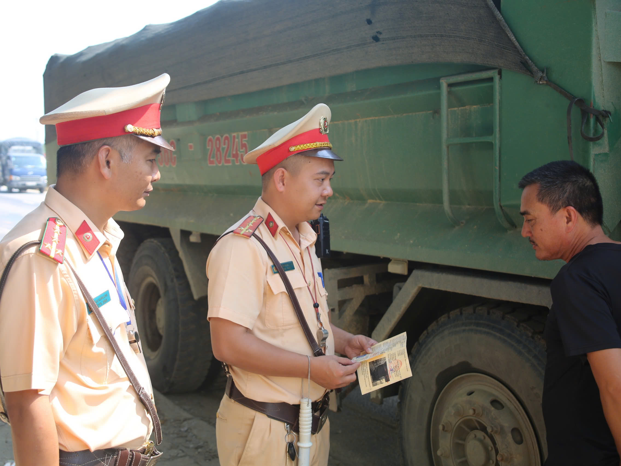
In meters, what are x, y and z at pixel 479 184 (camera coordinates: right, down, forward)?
(0.67, -0.19, 2.33)

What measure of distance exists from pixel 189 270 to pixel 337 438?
5.20 ft

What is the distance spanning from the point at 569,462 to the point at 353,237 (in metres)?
1.42

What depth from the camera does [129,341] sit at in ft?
5.33

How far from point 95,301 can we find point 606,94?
1.71 metres

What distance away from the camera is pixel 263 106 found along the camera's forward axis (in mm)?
3524

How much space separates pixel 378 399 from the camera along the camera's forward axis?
2845 millimetres

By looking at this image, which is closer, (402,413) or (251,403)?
(251,403)

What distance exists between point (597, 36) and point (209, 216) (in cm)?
275

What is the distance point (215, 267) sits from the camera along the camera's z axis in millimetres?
1896

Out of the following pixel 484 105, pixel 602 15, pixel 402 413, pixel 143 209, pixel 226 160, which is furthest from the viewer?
pixel 143 209

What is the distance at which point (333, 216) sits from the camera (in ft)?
10.0

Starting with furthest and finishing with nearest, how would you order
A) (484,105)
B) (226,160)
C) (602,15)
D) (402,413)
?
(226,160)
(402,413)
(484,105)
(602,15)

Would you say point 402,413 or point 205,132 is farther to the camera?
point 205,132

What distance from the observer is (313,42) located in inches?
116

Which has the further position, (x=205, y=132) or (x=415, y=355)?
(x=205, y=132)

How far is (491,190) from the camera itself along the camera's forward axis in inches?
89.9

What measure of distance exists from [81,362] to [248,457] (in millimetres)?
728

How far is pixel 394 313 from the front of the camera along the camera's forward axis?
2636 mm

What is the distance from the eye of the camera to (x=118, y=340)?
5.05ft

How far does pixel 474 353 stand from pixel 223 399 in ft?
3.30

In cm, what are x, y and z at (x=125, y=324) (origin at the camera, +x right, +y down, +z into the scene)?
(-50, 25, 160)

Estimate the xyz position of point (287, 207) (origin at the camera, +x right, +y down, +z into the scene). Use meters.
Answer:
(-0.08, -0.09, 2.02)
